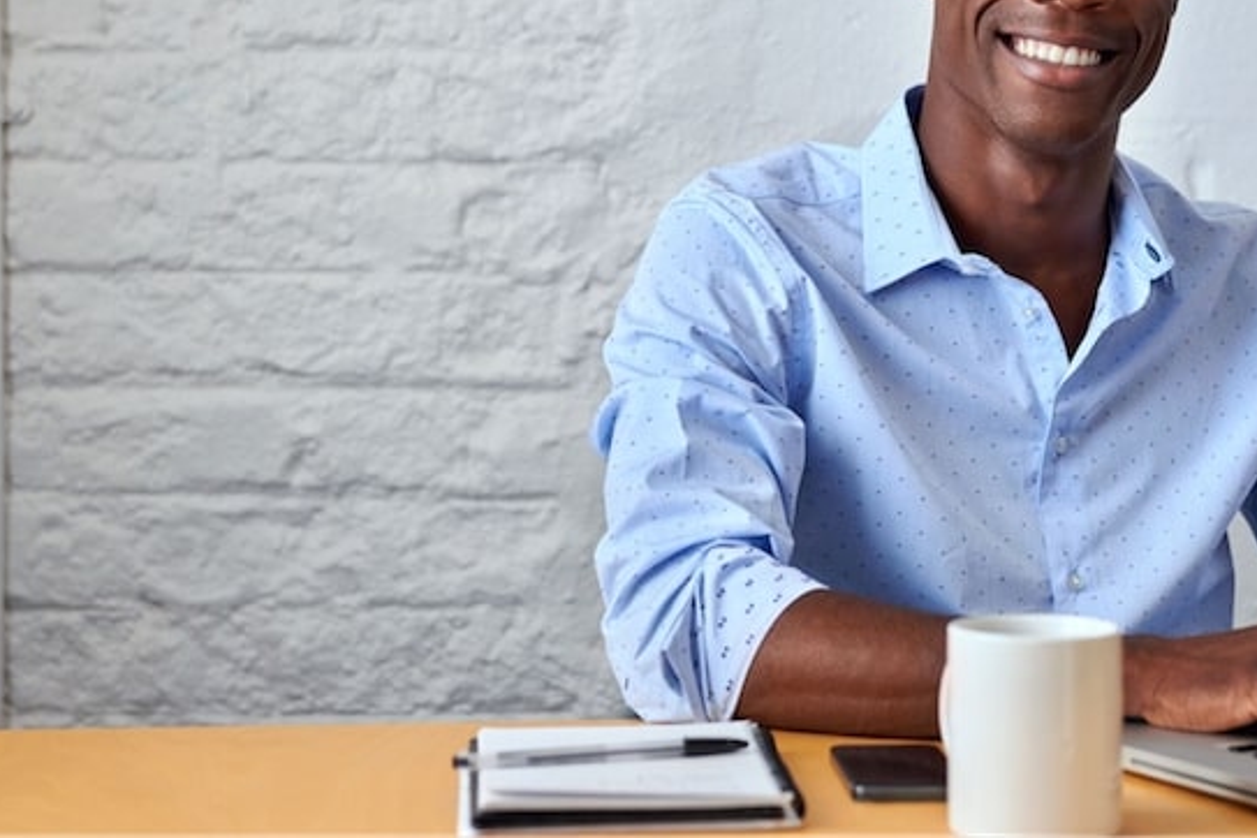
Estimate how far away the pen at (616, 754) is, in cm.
146.9
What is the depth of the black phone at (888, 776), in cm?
146.8
